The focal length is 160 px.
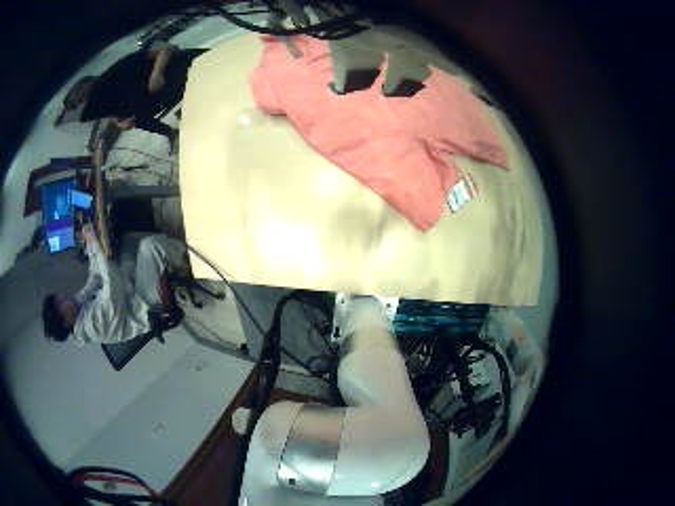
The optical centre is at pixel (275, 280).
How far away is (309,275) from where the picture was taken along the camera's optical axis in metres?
0.294

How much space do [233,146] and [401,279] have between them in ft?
1.333

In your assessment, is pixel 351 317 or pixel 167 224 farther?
pixel 167 224

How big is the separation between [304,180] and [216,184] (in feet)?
0.617

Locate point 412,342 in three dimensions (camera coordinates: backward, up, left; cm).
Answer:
(-31.4, -16.3, -35.8)

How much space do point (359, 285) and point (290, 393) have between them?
141.9cm

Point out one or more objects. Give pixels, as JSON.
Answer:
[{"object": "garment", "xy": [380, 127]}]

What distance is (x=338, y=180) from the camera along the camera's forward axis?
0.216 m

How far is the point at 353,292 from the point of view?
27.4 cm

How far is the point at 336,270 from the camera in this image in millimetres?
273

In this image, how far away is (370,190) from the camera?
20.4 centimetres

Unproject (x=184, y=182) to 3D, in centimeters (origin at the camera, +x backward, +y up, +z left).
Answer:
(-31.6, 24.4, 22.6)

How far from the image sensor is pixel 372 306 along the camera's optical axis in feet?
0.843

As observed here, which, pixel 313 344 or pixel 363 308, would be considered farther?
pixel 313 344

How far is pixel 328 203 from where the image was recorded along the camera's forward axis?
236 millimetres

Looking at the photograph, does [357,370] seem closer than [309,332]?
Yes

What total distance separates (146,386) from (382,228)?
6.817 feet

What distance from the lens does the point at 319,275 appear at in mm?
287
